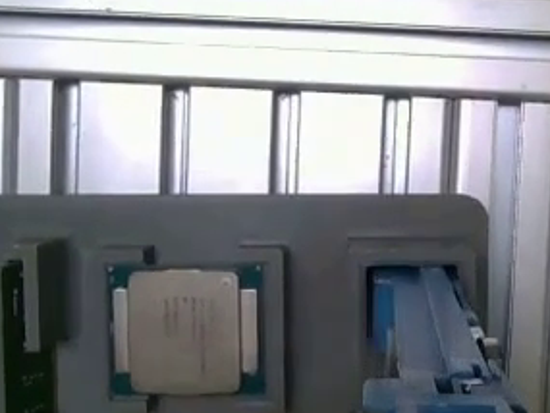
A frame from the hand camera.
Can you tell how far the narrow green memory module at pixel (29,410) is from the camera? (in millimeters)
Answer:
271
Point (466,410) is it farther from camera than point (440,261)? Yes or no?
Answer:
No
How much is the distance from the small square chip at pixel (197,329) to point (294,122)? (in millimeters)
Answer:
80
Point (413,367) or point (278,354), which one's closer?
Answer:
point (413,367)
